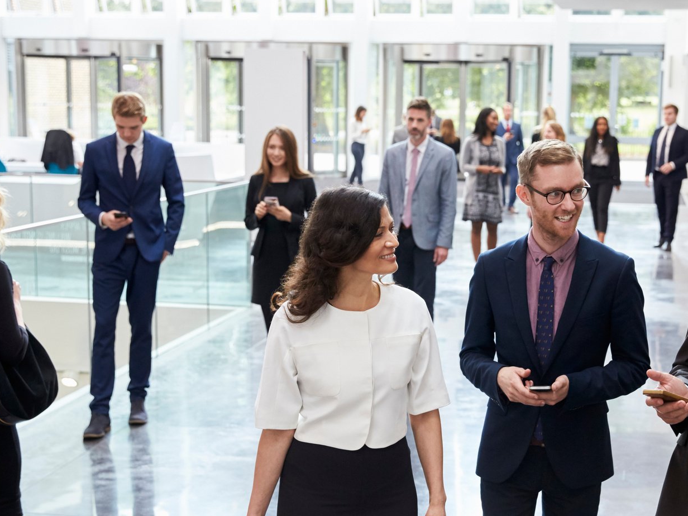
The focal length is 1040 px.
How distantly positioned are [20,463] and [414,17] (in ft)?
77.8

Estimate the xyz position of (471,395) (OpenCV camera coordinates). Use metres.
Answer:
(0.85, 0.92, 6.84)

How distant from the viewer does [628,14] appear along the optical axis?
25.2m

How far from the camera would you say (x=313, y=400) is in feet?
8.39

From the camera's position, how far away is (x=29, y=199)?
12.4 metres

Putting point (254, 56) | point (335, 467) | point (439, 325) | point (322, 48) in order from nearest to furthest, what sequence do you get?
point (335, 467)
point (439, 325)
point (254, 56)
point (322, 48)

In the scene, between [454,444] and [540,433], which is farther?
[454,444]

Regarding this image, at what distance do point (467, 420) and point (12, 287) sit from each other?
338 cm

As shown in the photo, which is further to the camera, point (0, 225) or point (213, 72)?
point (213, 72)

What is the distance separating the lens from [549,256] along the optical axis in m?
2.87

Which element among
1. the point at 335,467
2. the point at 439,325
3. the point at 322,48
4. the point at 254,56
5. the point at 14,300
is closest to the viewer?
the point at 335,467

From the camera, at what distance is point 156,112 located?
2772 centimetres

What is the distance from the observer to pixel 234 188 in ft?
32.1

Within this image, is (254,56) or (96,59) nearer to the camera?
(254,56)

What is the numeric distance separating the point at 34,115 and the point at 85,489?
24920mm

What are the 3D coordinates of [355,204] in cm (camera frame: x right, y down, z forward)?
(3, -13, 253)

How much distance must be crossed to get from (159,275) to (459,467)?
3916mm

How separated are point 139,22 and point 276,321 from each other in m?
25.9

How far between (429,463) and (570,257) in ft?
2.29

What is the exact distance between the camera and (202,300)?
9289 mm

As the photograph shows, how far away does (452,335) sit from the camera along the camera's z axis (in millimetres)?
8521

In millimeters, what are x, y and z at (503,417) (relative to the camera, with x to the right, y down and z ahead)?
(450, 451, 2891)

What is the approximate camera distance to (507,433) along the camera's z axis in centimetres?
286
